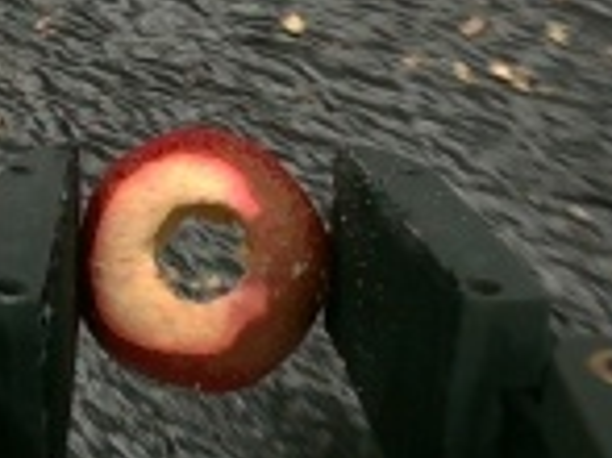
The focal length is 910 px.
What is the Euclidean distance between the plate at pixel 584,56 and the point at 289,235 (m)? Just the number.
0.092
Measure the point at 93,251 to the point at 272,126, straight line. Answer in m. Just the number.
0.085
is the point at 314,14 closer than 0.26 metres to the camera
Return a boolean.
true
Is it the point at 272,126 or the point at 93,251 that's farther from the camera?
point at 272,126
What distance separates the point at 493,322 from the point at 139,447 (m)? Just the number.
0.101
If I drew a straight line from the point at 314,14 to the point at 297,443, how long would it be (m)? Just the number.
0.084
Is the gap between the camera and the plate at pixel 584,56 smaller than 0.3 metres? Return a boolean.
true
